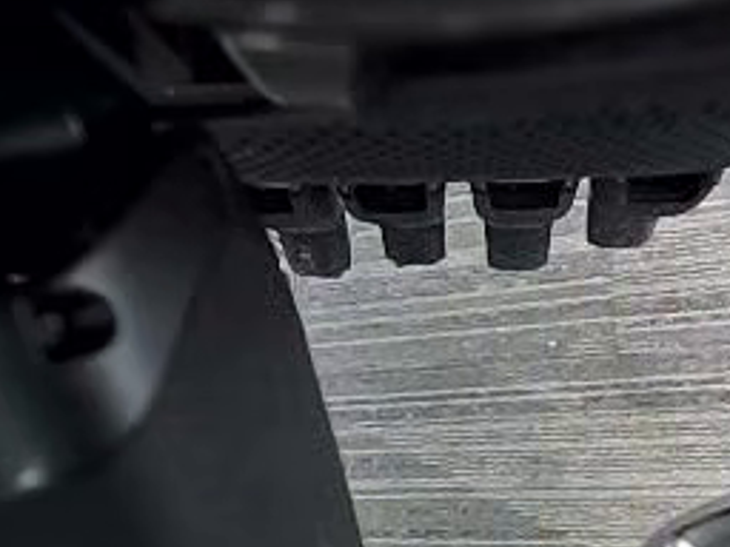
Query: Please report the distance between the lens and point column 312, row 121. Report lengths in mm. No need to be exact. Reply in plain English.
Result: 70 millimetres from the camera.
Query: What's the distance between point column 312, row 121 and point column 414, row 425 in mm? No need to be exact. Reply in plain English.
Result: I'd say 588 millimetres.
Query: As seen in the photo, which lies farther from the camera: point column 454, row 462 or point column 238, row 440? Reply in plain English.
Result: Point column 454, row 462 sits farther back.
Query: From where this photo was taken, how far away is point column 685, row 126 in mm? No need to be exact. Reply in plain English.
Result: Maybe 74 millimetres.
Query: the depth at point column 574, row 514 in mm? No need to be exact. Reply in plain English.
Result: 583 millimetres or so.
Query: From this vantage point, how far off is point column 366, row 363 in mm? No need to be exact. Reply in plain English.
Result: Depth: 665 millimetres.
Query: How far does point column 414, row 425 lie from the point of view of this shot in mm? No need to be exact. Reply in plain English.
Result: Maybe 643 millimetres.
